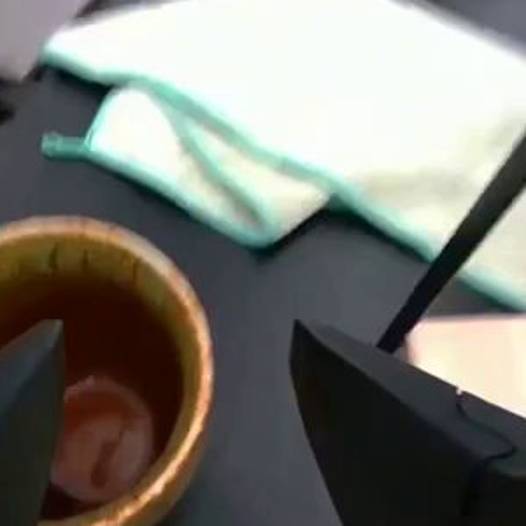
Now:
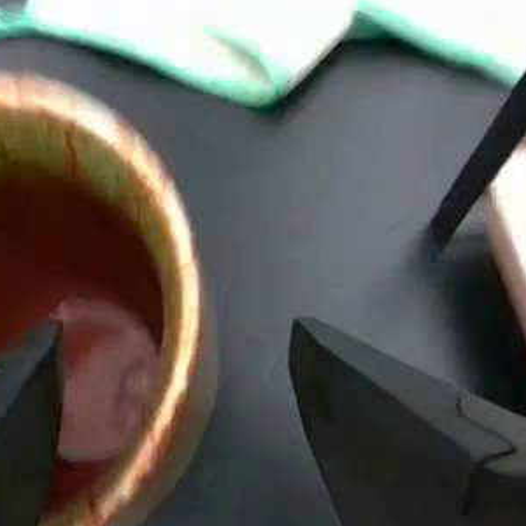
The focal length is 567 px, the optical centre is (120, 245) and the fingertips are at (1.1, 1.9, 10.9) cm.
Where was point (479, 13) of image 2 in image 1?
[417, 208]
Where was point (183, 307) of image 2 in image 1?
[201, 382]
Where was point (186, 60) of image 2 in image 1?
[204, 204]
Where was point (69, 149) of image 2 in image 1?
[133, 273]
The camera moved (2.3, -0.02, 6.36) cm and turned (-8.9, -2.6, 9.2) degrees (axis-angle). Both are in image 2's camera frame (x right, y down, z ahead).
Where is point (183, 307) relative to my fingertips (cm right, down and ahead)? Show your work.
Match in image 1: (201, 382)
Lens distortion: small
Corrected for the turn = (201, 382) rotated by (8.9, 2.6, -9.2) degrees = (239, 276)
Shift in x = 239 - 183 = 56 px
Pixels from centre = 239 - 120 = 119 px
Depth = (focal length × move right - pixels from centre × move ahead) / shift = (567 × 2.3 - 119 × 6.36) / 56 = (1304.1 - 756.84) / 56 = 547.26 / 56 = 9.8 cm
Right of the camera = (x - centre x) × depth / focal length = (183 - 120) × 9.8 / 567 = 1.1 cm
Down from the camera = (y - centre y) × depth / focal length = (307 - 245) × 9.8 / 567 = 1.1 cm
Offset = (right, down, depth) - fingertips = (1.1, 1.1, 9.8) - (1.1, 1.9, 10.9) = (0.0, -0.8, -1.1) cm
Between the fingers? maybe
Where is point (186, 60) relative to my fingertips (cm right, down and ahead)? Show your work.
Match in image 1: (204, 204)
Lens distortion: small
Corrected for the turn = (204, 204) rotated by (8.9, 2.6, -9.2) degrees = (218, 98)
Shift in y = 98 - 60 = 38 px
Pixels from centre = 98 - 245 = -147 px
Depth = (focal length × move down - pixels from centre × move ahead) / shift = (567 × (-0.02) - (-147) × 6.36) / 38 = (-11.34 - (-934.92)) / 38 = 923.58 / 38 = 24.3 cm
Right of the camera = (x - centre x) × depth / focal length = (186 - 120) × 24.3 / 567 = 2.8 cm
Down from the camera = (y - centre y) × depth / focal length = (60 - 245) × 24.3 / 567 = -7.9 cm
Offset = (right, down, depth) - fingertips = (2.8, -7.9, 24.3) - (1.1, 1.9, 10.9) = (1.7, -9.8, 13.4) cm
Between the fingers? no
